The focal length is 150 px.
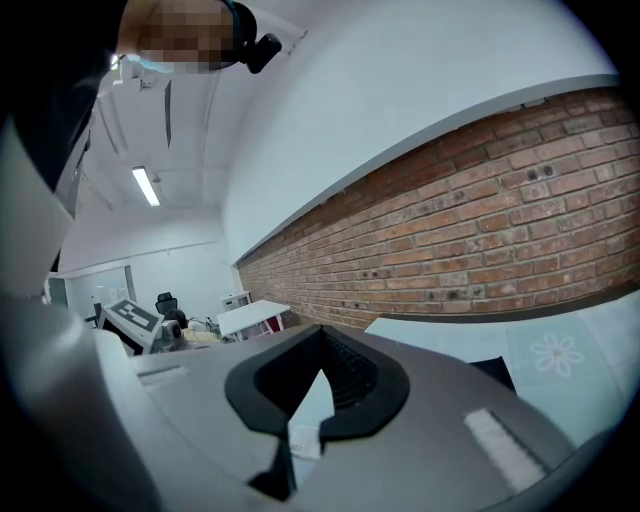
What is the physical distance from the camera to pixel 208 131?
1.466m

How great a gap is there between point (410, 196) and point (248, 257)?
247.6 cm

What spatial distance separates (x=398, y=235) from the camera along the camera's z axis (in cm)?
59.7

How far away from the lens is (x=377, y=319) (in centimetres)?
66.3

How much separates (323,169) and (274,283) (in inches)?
55.17

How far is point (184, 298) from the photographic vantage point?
107.22 inches

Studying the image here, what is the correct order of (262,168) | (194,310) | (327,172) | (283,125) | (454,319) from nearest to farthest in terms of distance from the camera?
1. (454,319)
2. (327,172)
3. (283,125)
4. (262,168)
5. (194,310)

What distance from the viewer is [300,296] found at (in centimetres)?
130.0

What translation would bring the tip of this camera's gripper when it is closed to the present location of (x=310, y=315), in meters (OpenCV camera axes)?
(-0.087, 0.485, 1.130)

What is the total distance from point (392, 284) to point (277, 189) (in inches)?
37.66

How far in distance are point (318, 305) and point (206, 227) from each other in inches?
146.08

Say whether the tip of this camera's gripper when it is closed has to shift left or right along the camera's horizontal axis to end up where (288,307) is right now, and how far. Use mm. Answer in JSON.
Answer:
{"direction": "left", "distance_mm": 287}

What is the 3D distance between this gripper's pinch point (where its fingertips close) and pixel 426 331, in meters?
0.565

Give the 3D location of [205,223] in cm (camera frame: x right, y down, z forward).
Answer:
(-292.8, -74.2, 323.1)

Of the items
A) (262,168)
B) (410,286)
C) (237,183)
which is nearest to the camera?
(410,286)

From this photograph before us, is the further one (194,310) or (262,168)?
(194,310)

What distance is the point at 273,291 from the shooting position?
5.832 ft

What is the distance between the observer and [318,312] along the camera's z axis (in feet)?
3.731

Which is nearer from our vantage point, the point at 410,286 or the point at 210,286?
the point at 410,286

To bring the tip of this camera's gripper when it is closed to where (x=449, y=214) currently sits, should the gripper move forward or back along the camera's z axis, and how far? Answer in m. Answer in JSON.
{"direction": "forward", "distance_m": 0.327}

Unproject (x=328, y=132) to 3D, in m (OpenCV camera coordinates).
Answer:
(0.033, -0.560, 0.592)

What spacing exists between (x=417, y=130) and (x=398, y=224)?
1.174 ft

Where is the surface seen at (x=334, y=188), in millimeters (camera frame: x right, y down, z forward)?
(62, -306, 683)

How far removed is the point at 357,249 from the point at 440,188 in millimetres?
463

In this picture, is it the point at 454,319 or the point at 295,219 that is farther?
the point at 295,219

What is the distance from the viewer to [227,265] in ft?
11.057

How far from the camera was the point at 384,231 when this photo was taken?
0.641 meters
